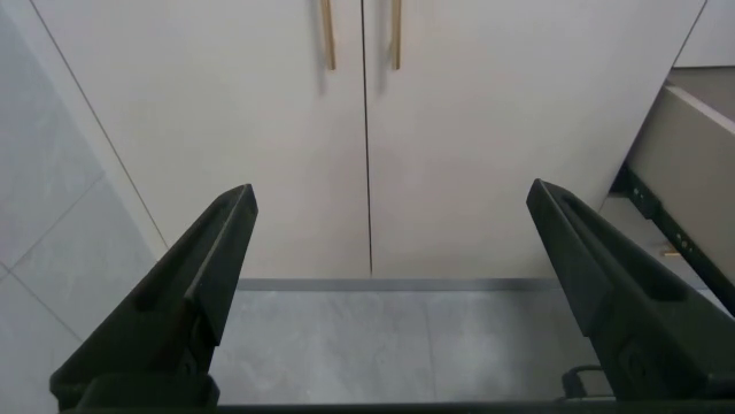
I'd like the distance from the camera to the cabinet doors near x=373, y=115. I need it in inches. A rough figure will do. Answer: ~21 inches
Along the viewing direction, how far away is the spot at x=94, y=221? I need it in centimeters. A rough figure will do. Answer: ~61 centimeters
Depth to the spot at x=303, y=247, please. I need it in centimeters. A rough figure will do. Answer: ~74 centimeters
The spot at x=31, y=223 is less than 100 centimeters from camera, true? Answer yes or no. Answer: yes
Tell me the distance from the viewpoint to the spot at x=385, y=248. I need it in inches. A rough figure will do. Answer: ~29 inches
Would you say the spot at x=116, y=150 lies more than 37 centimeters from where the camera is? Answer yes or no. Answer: yes
